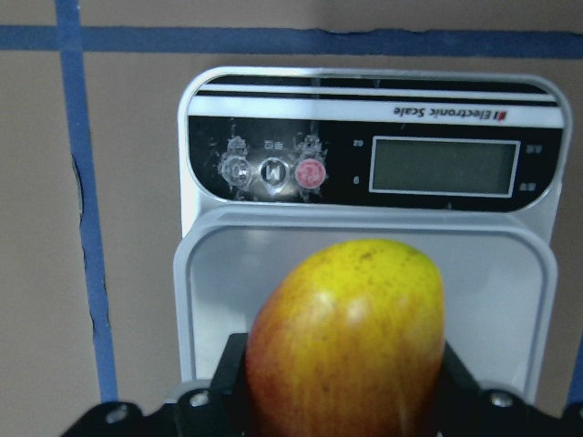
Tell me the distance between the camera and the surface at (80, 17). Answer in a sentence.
The surface at (80, 17) appears at a camera distance of 17.7cm.
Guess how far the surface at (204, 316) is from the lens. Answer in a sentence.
Along the camera's viewing axis, the surface at (204, 316) is 17.7cm out.
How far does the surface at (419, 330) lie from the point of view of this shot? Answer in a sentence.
The surface at (419, 330) sits 11.9cm from the camera.
